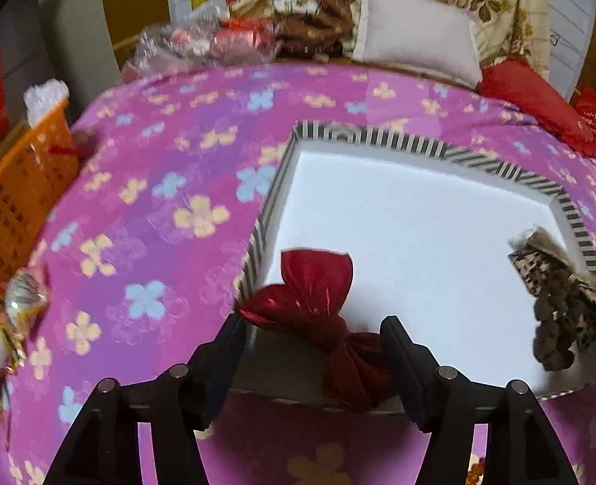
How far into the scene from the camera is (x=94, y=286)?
0.589 ft

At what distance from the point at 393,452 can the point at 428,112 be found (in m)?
0.403

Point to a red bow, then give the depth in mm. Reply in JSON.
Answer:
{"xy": [315, 307], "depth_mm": 142}

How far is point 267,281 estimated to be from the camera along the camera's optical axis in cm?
17.5

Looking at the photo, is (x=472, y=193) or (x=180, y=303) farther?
(x=472, y=193)

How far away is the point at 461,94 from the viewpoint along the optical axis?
1.294ft

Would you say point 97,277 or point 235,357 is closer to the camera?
point 235,357

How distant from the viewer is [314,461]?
0.361 feet

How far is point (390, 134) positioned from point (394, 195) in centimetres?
6.1

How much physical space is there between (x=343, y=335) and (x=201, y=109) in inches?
15.01

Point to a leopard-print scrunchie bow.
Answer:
[563,303]

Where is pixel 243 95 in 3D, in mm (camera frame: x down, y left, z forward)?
(-238, 90, 372)

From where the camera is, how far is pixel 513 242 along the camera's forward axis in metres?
0.188

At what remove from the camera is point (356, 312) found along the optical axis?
16.2 centimetres

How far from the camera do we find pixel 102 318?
0.163m

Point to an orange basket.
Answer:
(25, 179)

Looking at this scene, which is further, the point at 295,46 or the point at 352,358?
the point at 295,46

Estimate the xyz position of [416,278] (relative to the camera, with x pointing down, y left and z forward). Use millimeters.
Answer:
(25, -85, 174)

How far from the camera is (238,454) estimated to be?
0.113 m

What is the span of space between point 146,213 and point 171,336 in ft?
0.415
